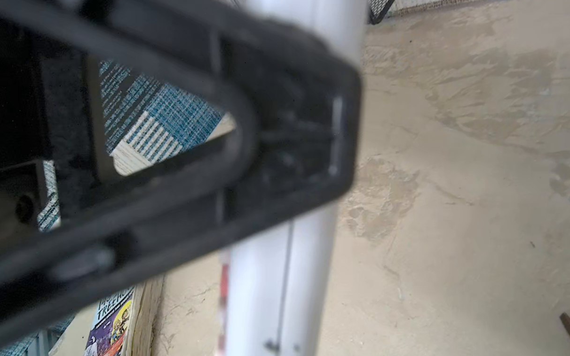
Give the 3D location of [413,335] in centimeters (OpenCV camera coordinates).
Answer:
(9.2, 10.8, 23.5)

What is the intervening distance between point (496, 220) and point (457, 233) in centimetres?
2.7

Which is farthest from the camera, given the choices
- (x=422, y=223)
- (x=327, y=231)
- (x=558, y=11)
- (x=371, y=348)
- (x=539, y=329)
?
(x=558, y=11)

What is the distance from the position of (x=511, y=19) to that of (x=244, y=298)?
430 mm

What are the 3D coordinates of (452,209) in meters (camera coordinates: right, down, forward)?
(0.137, 0.025, 0.276)

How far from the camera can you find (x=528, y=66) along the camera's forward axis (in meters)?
0.32

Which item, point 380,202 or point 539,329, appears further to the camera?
point 380,202

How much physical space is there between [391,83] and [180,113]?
1.403 feet

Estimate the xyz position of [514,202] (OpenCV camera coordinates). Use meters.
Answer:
(0.170, 0.018, 0.254)

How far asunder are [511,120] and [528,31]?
10.8 centimetres

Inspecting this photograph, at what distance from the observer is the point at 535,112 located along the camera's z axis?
0.29 meters

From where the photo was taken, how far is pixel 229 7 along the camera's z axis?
0.04 meters

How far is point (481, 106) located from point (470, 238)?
0.428 feet

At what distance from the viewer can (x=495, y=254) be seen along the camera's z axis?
0.24 metres

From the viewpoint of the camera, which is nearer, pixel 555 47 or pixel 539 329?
pixel 539 329

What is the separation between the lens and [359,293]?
274mm

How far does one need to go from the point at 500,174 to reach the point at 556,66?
11.3 centimetres

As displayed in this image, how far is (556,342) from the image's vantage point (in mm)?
196

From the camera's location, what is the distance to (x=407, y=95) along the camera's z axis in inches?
15.10

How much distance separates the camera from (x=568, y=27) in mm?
321

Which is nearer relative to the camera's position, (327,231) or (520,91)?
(327,231)

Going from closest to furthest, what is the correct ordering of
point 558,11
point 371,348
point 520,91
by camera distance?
point 371,348
point 520,91
point 558,11

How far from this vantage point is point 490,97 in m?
0.32
